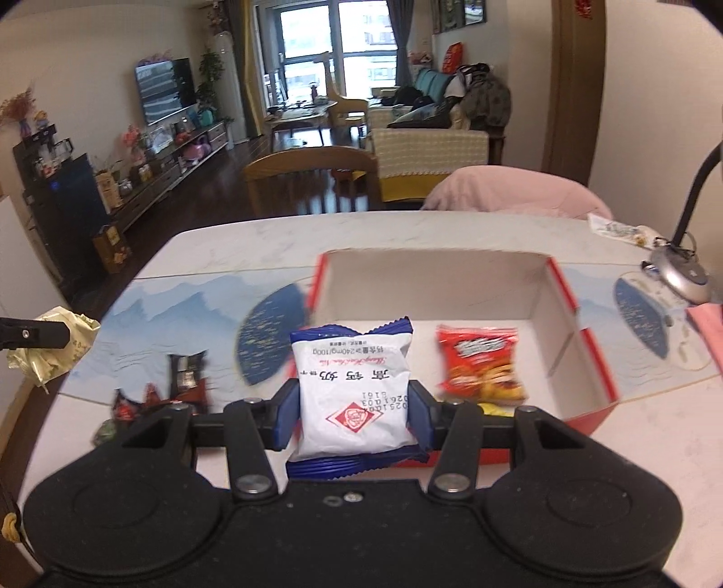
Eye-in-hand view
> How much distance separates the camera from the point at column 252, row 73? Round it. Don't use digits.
Three hundred seventy-two centimetres.
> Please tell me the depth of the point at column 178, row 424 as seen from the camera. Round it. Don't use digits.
Eight centimetres.
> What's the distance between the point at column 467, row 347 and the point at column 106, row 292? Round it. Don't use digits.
Two hundred thirty-four centimetres.
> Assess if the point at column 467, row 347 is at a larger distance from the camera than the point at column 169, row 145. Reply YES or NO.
NO.
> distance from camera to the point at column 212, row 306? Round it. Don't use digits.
Fifty centimetres.
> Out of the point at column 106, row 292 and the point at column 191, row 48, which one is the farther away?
The point at column 191, row 48.
